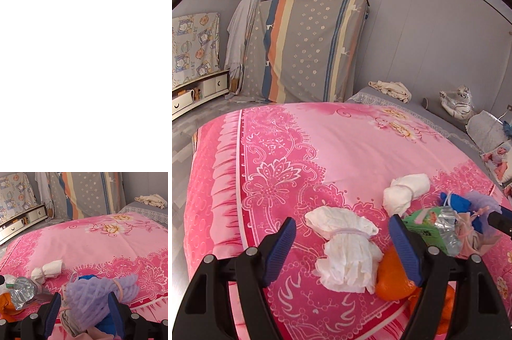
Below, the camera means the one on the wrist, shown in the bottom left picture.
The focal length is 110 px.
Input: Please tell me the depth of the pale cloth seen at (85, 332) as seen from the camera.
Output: 11.7cm
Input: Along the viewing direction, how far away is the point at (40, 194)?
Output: 250.6cm
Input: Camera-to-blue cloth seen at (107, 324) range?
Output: 12.2cm
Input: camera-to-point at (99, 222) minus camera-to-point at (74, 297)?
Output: 36.4cm
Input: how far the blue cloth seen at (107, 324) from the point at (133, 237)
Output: 29.2cm
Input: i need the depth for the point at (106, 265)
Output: 25.3cm
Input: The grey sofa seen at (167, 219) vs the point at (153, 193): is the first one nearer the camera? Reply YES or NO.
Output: YES
